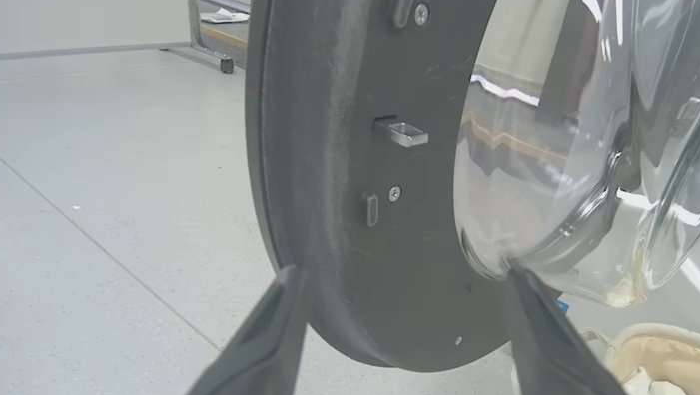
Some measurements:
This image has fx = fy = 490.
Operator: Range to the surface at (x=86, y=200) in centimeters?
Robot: Close to 106.7cm.
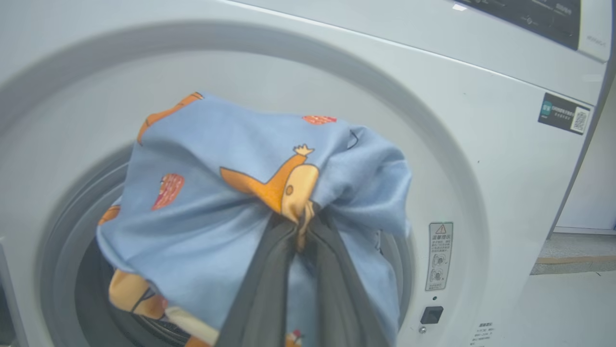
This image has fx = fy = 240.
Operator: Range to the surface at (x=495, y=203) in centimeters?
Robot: Close to 20.8cm.
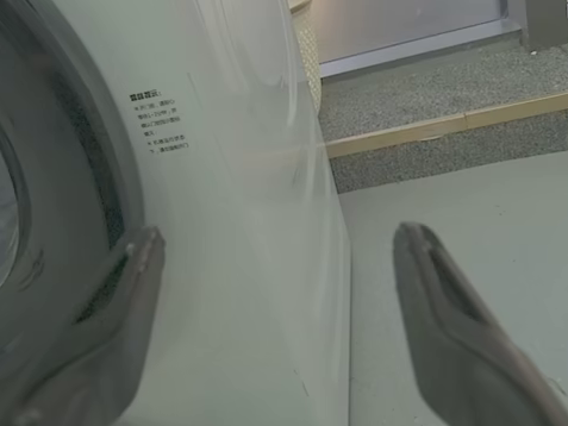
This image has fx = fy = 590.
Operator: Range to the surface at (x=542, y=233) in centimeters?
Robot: Close to 95.4cm.
